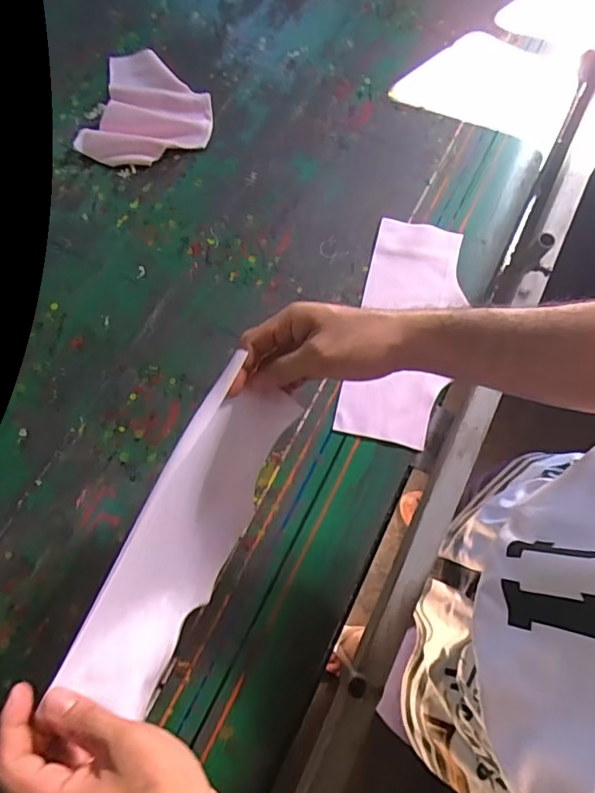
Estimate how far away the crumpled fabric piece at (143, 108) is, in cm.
70.3
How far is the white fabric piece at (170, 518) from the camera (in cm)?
43.0
